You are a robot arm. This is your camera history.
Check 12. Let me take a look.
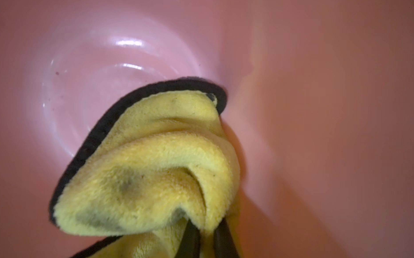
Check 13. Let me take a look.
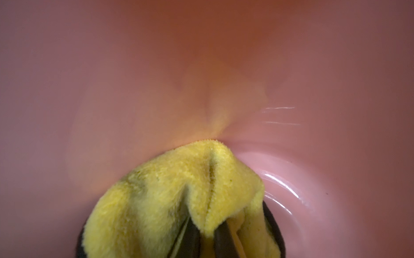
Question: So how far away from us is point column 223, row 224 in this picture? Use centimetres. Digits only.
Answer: 7.9

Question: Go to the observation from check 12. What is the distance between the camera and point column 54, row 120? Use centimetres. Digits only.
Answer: 10.6

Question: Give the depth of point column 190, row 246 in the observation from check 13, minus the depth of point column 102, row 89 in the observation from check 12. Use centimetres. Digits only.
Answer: -3.3

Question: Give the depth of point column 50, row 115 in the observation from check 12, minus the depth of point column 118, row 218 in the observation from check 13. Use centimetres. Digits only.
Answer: 2.2

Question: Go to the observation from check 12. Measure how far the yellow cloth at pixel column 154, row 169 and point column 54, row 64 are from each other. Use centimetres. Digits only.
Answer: 9.2

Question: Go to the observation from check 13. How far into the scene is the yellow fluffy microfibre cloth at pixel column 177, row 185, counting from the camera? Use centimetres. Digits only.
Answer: 8.9

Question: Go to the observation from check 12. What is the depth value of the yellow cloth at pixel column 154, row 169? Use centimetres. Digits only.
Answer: 8.6

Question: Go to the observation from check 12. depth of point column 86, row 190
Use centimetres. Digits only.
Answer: 7.7

